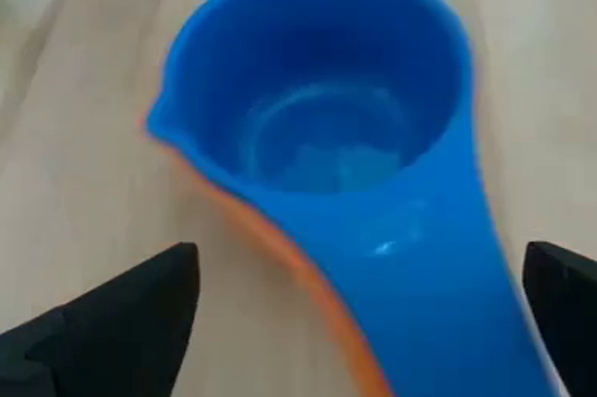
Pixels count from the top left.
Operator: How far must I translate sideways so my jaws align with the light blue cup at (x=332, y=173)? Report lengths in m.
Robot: left: 0.003 m
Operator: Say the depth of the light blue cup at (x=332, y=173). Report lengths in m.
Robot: 0.163 m
